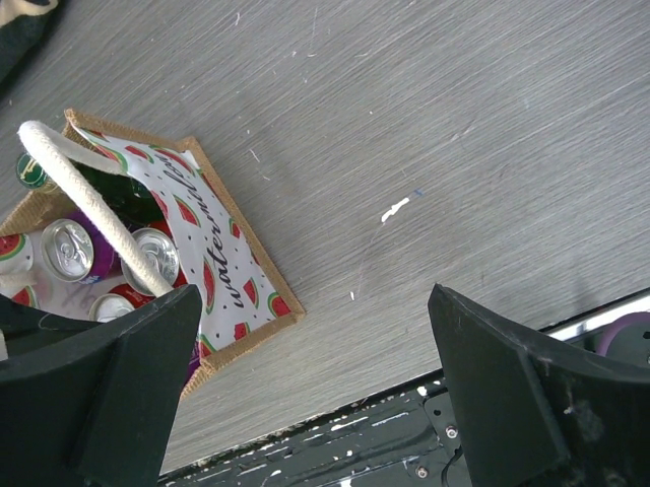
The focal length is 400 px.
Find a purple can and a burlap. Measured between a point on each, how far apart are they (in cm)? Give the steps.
Purple can: at (77, 254), depth ≈ 33.1 cm
Burlap: at (37, 210), depth ≈ 31.8 cm
Gap across the image ≈ 4.3 cm
Depth gap = 33.1 - 31.8 = 1.3 cm
Total distance = √(gap across the image² + depth gap²) = √(4.3² + 1.3²) = 4.5 cm
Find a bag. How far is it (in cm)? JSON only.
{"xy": [249, 301], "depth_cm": 34.5}
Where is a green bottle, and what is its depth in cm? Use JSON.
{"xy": [127, 197], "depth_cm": 30.2}
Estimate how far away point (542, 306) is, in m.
0.34
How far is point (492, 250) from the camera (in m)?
0.35
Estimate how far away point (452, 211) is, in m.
0.35
